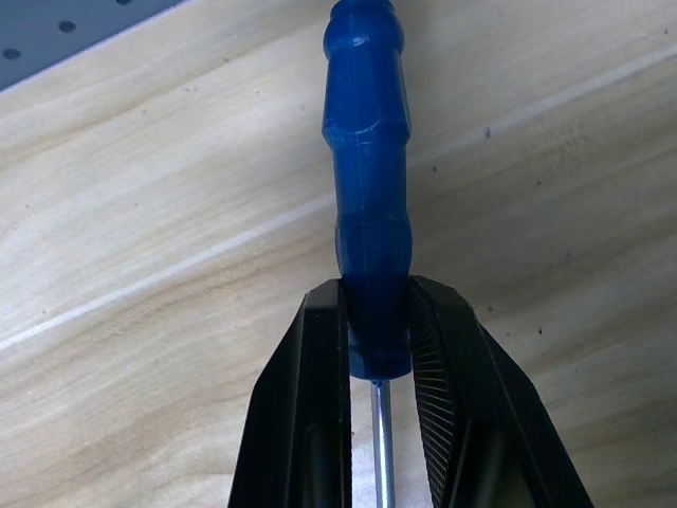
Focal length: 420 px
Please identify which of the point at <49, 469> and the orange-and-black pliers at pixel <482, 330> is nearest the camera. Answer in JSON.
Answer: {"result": null}
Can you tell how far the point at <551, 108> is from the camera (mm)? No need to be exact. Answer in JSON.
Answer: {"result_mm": 145}
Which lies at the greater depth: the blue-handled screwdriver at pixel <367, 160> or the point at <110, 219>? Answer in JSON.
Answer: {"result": "point at <110, 219>"}
